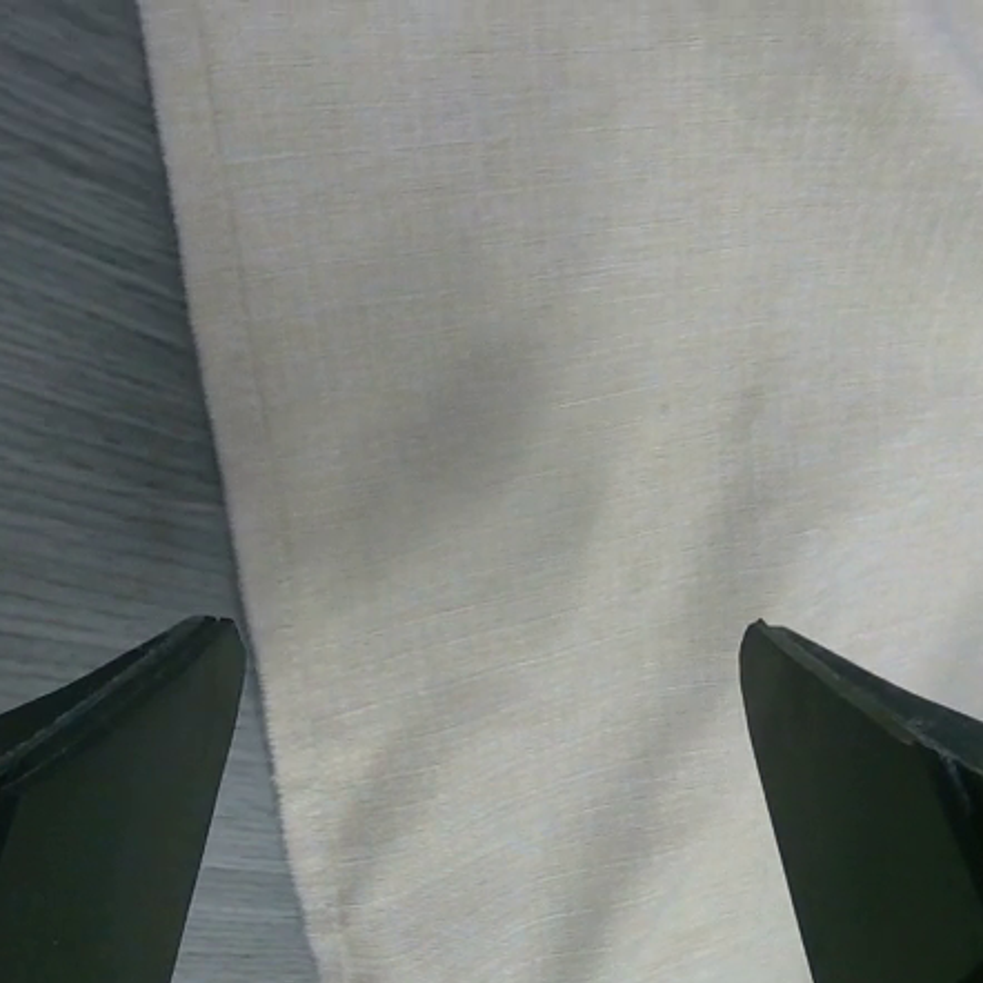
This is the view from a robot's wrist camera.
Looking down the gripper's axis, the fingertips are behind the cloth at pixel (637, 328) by 79 millimeters.
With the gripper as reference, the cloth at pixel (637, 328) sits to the right.
